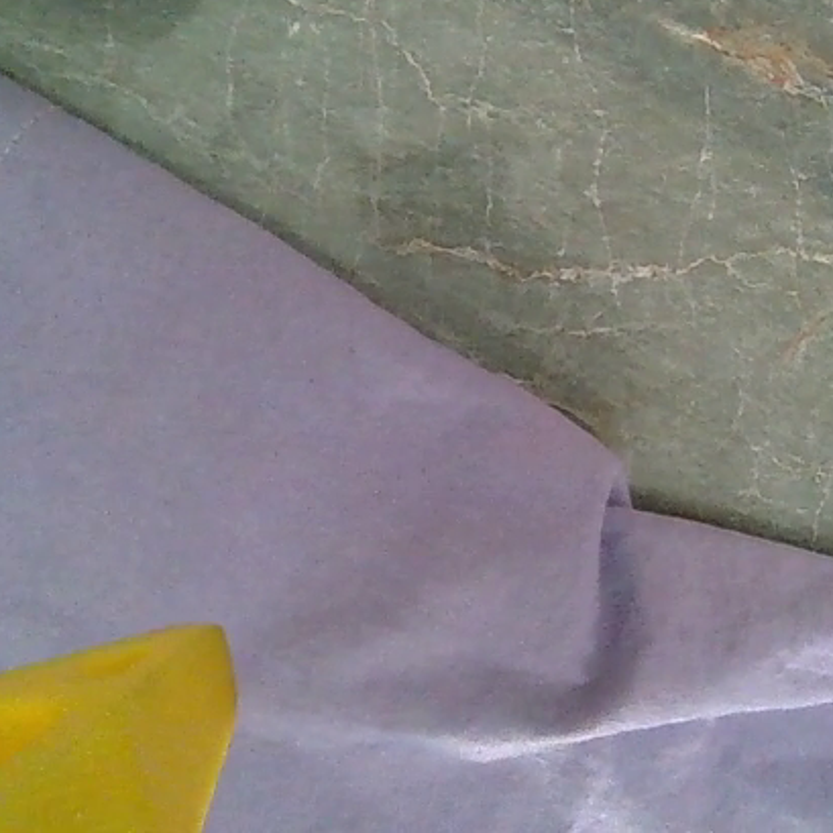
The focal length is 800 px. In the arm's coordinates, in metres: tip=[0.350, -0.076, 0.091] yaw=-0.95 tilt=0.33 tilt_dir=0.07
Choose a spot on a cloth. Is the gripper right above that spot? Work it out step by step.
Cloth: pixel (298, 528)
Spot straight below the gripper: (481, 448)
Error right in the image: about -0.040 m
Error up in the image: about -0.016 m
Image right, in the arm's axes = (cos(yaw), sin(yaw)) = (cos(-0.95), sin(-0.95)) = (0.582, -0.813)
Image up, in the arm's axes = (-sin(yaw), cos(yaw)) = (0.813, 0.582)
Move = error right * image right + error up * image up = -0.040 * (0.582, -0.813) + (-0.016) * (0.813, 0.582) = (-0.036, 0.023) m
Goal = tip + move = (0.350, -0.076) + (-0.036, 0.023) = (0.314, -0.053) m
Distance to move = sqrt((-0.036)^2 + 0.023^2) = 0.043 m
Lined up (within 0.02 m)? 0.043 >= 0.02, so no
